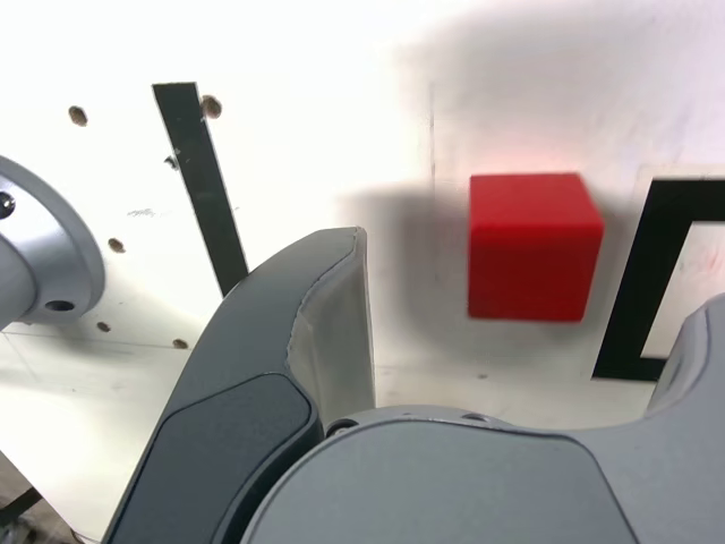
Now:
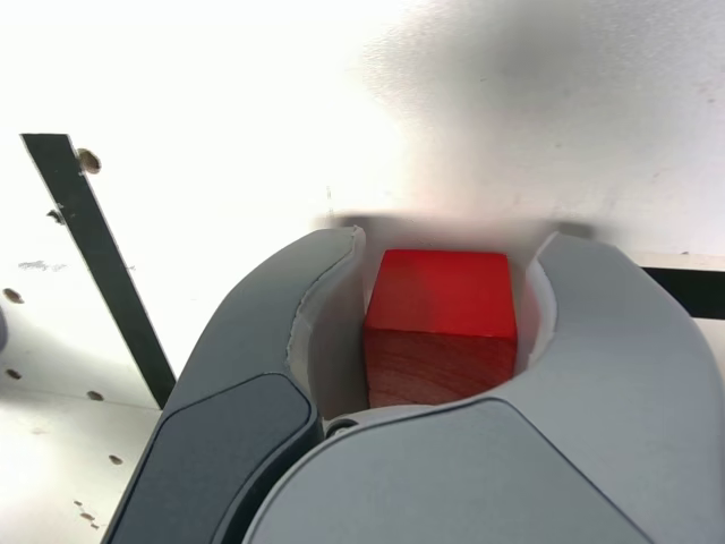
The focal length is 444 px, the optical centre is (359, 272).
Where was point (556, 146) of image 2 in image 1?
[640, 69]
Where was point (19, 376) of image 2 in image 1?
[109, 329]
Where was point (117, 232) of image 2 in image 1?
[227, 175]
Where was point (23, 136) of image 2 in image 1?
[153, 87]
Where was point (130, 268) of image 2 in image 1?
[235, 209]
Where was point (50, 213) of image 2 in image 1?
[167, 159]
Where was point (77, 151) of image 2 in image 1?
[202, 98]
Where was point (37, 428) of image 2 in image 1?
[117, 383]
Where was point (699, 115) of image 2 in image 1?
out of view
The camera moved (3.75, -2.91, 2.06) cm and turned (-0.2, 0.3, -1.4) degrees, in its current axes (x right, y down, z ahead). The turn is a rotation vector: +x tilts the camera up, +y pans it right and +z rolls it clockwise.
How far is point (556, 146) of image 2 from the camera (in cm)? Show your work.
Match in image 1: (640, 69)
Lens distortion: small
With the camera's turn undone = (640, 69) rotated by (0.2, -0.3, 1.4) degrees = (642, 75)
Parallax in x = 642 − 556 = 86 px
Pixels from centre = 642 − 359 = 283 px
Depth = (focal length × move right − pixels from centre × move ahead) ÷ parallax = (444 × 3.75 − 283 × 2.06) ÷ 86 = (1665 − 582.98) ÷ 86 = 1082.02 ÷ 86 = 12.6 cm
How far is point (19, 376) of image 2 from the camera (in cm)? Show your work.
Match in image 1: (109, 329)
Lens distortion: small
With the camera's turn undone = (109, 329) rotated by (0.2, -0.3, 1.4) degrees = (105, 321)
Parallax in x = 105 − 19 = 86 px
Pixels from centre = 105 − 359 = -254 px
Depth = (focal length × move right − pixels from centre × move ahead) ÷ parallax = (444 × 3.75 − (-254) × 2.06) ÷ 86 = (1665 − (-523.24)) ÷ 86 = 2188.24 ÷ 86 = 25.4 cm
